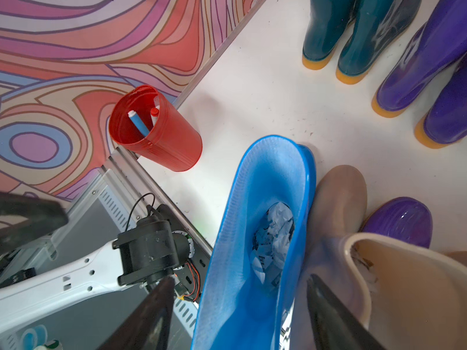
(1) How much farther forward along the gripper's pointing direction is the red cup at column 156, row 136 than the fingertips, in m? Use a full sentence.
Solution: The approach-axis offset between the TCP and the red cup at column 156, row 136 is 0.248 meters.
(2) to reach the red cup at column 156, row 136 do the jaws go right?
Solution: No
